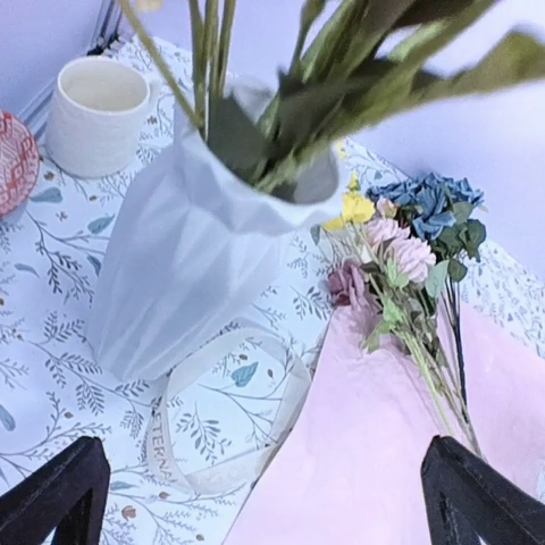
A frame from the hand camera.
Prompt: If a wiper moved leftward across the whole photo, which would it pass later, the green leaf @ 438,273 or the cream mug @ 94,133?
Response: The cream mug.

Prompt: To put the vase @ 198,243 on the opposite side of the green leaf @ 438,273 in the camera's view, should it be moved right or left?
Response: Right.

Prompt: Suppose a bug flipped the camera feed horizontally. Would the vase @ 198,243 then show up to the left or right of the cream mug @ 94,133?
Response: Left.

